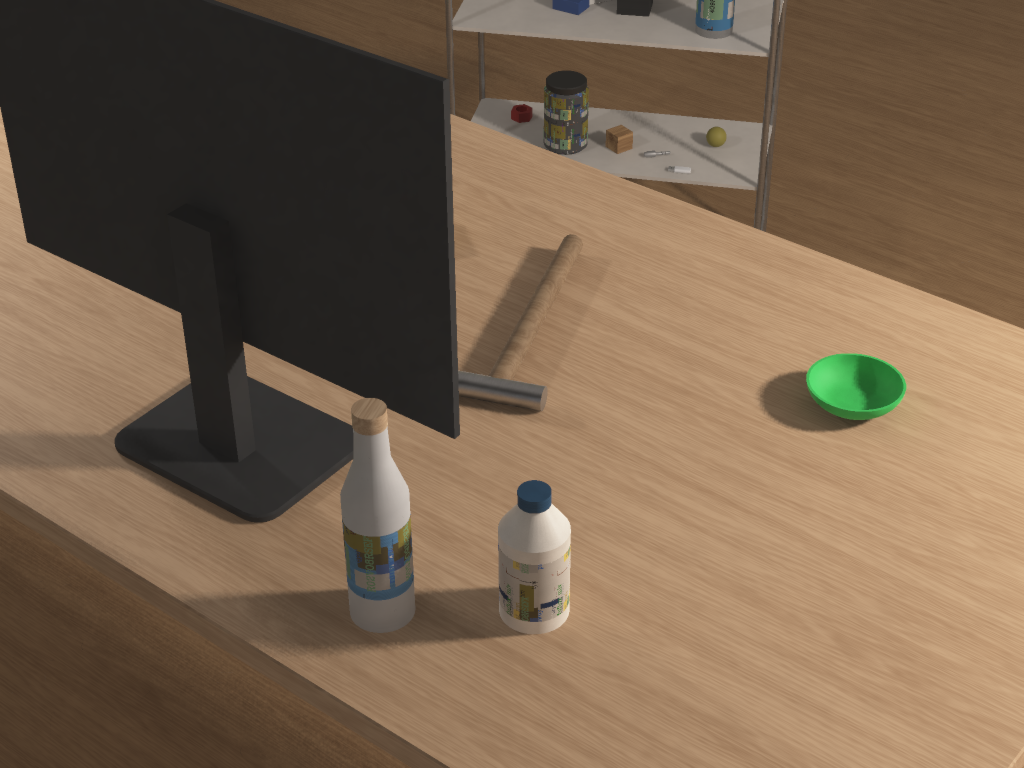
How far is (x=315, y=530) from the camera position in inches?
67.07

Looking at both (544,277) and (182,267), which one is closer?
(182,267)

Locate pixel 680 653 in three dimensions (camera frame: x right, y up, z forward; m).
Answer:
(0.150, -0.239, 1.567)

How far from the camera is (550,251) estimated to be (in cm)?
210.9

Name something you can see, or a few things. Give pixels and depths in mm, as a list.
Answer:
- bottle (376, 527): 1516 mm

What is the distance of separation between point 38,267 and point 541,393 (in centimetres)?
65.8

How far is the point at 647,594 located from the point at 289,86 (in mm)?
562

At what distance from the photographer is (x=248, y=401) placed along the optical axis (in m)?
1.75

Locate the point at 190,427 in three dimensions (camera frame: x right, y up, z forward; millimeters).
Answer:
(-332, -45, 1820)

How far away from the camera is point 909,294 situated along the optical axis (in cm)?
202.9

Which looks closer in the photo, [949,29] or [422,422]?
[422,422]

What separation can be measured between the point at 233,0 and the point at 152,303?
2.85 meters

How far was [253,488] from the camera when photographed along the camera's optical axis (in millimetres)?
1740

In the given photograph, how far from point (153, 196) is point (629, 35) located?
1703 mm

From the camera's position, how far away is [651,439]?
1815mm

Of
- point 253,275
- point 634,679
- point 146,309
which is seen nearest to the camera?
point 634,679

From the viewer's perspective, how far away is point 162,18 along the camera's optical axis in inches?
60.87

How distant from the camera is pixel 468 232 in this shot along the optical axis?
2.15 meters
